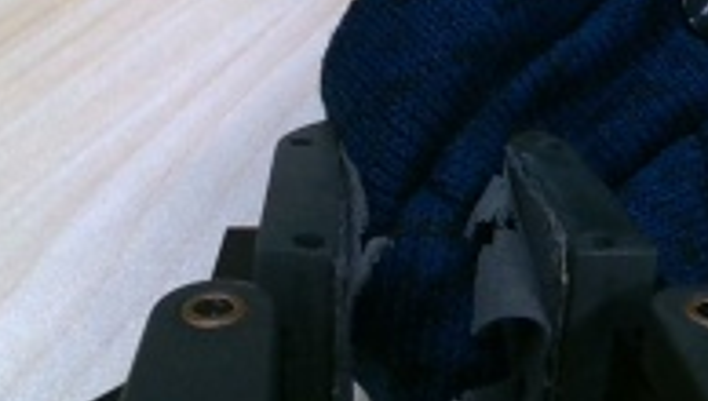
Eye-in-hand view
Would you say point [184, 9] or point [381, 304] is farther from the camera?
Point [184, 9].
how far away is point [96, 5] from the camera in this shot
About 19.3 cm.
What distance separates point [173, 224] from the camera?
About 17.1 cm.
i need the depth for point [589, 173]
About 8.5 cm.
